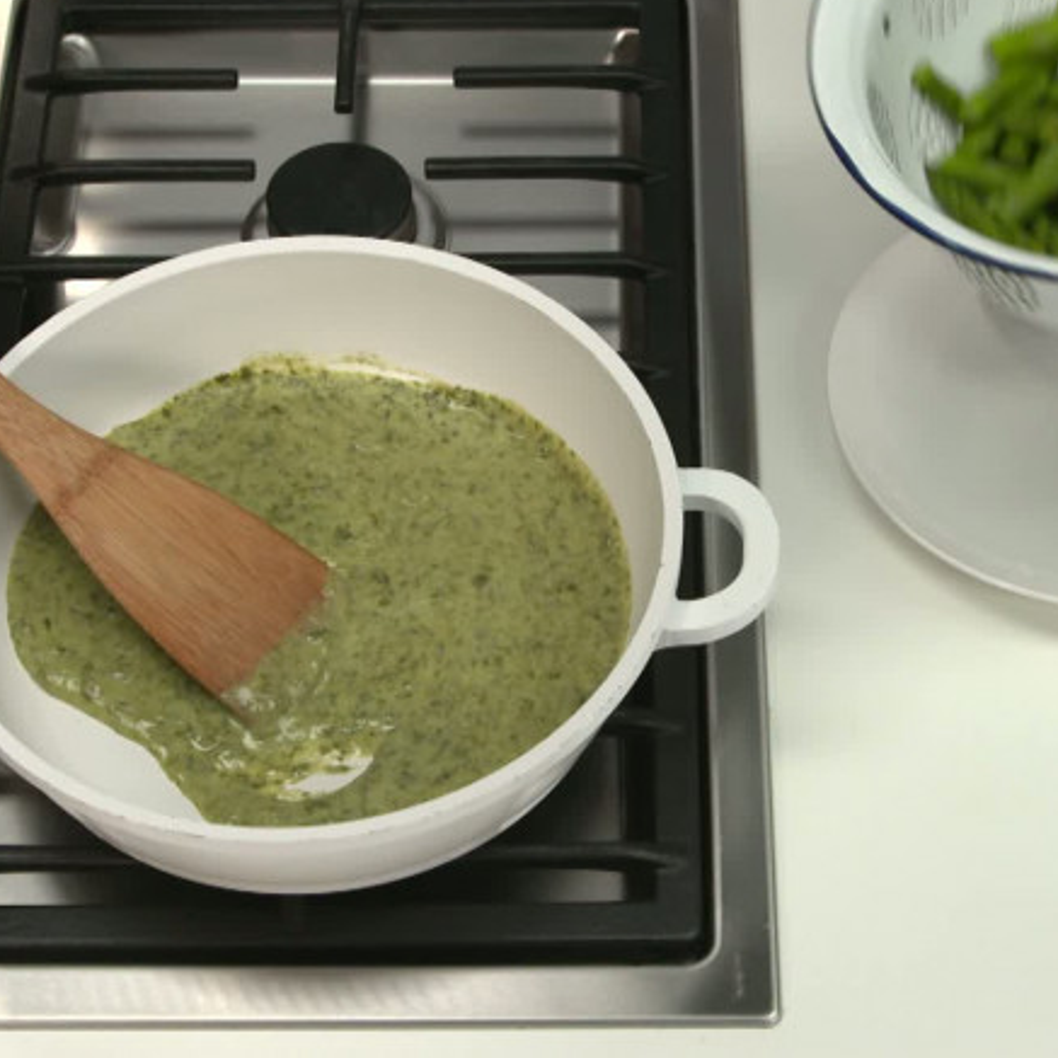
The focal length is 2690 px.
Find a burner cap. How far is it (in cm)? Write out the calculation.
Location: (342, 194)
Opposite edges: (267, 190), (412, 197)
Size in the image = √((412 − 267)² + (197 − 190)²) = 145 px
Actual size ≈ 6.3 cm
Depth = focal length × actual size / size in the image = 2690 × 6.3 / 145 = 116.9 cm
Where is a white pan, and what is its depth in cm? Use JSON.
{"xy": [197, 347], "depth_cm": 111.0}
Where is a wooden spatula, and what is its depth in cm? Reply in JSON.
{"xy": [69, 466], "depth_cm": 102.6}
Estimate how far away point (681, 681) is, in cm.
105.4
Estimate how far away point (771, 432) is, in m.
1.145
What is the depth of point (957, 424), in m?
1.124
